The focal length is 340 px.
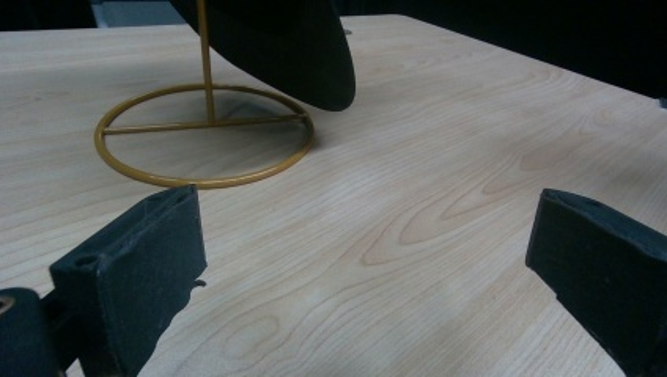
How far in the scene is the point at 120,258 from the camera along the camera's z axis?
0.196 feet

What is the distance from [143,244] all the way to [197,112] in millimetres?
249

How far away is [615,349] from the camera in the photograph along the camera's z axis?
0.225ft

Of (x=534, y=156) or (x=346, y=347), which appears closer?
(x=346, y=347)

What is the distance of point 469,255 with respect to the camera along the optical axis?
0.192 metres

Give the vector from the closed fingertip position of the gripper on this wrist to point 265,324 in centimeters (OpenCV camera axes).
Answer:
(-3.9, 5.1, 3.2)

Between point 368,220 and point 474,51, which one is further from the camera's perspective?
point 474,51

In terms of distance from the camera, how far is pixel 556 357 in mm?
148

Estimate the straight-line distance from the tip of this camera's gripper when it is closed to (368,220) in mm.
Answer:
94

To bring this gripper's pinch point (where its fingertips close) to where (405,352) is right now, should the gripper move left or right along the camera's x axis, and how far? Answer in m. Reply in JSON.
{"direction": "right", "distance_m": 0.020}

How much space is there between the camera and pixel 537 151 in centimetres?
30.4

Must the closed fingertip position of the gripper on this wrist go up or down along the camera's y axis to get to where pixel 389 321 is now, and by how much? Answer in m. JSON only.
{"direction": "down", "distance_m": 0.052}

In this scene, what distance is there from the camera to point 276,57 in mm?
221

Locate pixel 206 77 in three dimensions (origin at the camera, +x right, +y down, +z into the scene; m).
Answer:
(-0.087, -0.077, 0.234)

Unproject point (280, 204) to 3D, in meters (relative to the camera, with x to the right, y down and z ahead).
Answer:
(-0.032, 0.010, 0.208)

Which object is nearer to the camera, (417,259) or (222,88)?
(417,259)

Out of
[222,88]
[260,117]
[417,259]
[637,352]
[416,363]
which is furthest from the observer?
[222,88]

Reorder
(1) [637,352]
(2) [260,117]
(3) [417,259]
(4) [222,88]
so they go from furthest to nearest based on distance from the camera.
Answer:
1. (4) [222,88]
2. (2) [260,117]
3. (3) [417,259]
4. (1) [637,352]

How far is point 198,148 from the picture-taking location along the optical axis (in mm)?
247

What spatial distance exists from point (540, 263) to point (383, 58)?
43.7cm

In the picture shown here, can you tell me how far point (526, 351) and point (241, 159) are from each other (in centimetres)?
19.8

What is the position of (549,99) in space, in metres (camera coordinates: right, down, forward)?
(0.268, -0.111, 0.421)

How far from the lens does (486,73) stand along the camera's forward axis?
1.573 ft

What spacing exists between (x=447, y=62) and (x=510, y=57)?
155mm

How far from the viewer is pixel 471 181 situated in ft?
0.829

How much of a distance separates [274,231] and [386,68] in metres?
0.327

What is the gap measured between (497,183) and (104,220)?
258 mm
